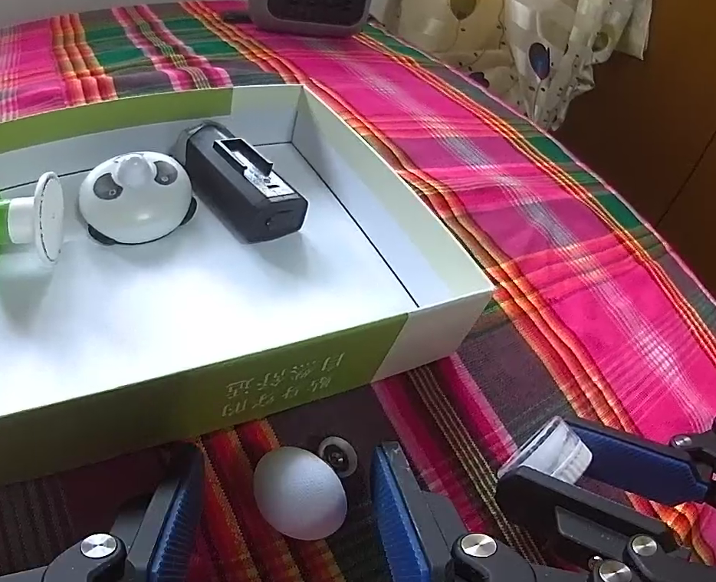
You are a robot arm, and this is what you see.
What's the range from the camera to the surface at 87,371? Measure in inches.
~4.9 in
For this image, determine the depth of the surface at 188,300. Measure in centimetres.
~15.3 cm
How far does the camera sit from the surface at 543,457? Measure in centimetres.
~12.3 cm
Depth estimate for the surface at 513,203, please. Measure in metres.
~0.261 m
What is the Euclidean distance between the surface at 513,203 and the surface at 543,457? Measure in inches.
~6.8 in
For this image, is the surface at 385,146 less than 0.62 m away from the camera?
yes
